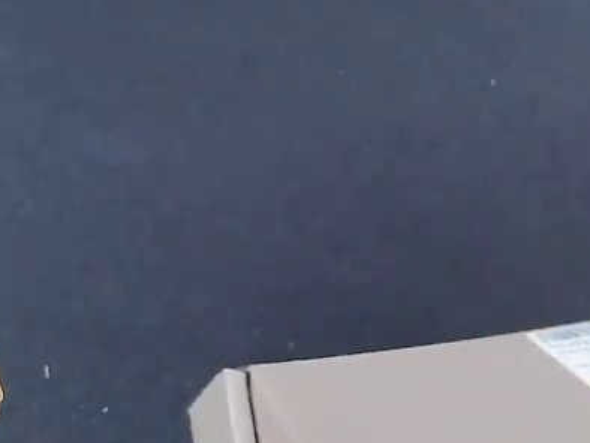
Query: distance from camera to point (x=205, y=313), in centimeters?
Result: 33.1 cm
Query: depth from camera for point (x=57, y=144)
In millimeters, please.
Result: 343 mm
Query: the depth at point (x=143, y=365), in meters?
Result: 0.316 m
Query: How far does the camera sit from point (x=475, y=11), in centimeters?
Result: 43.8 cm
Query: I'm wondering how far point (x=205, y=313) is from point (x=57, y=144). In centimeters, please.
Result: 9.7 cm
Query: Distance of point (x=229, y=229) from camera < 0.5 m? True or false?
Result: true
